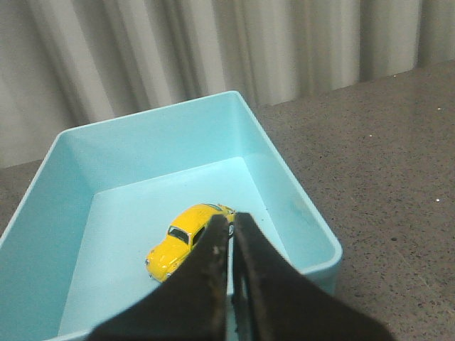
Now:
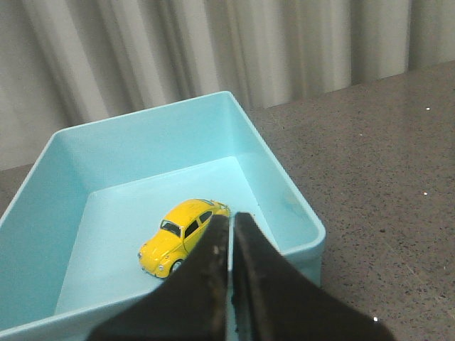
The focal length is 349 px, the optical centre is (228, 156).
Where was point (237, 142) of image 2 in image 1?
[245, 144]
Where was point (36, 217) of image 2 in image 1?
[42, 223]
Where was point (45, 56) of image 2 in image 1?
[49, 53]
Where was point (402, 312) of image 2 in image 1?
[414, 326]
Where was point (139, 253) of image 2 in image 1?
[146, 259]
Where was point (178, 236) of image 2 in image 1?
[186, 243]
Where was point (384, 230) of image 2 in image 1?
[396, 238]
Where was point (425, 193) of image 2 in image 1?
[437, 199]
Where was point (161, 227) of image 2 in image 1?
[169, 233]
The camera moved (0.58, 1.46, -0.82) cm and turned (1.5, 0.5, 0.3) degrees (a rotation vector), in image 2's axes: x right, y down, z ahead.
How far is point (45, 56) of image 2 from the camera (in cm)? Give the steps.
Same point in image 1: (49, 53)
Lens distortion: small
With the camera's turn undone = (49, 53) rotated by (-1.5, -0.5, -0.3) degrees = (46, 63)
Parallax in y = 63 − 56 = 7 px, too small to triangulate
Depth ≈ 60.1 cm
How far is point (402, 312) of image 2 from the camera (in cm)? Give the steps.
Same point in image 1: (414, 326)
Lens distortion: small
With the camera's turn undone = (414, 326) rotated by (-1.5, -0.5, -0.3) degrees = (413, 336)
Parallax in y = 336 − 312 = 24 px
Pixels from centre = 336 − 156 = 180 px
Depth = (focal length × move down − pixels from centre × move ahead) / parallax = (349 × 1.46 − 180 × (-0.82)) / 24 = (509.54 − (-147.6)) / 24 = 657.14 / 24 = 27.4 cm
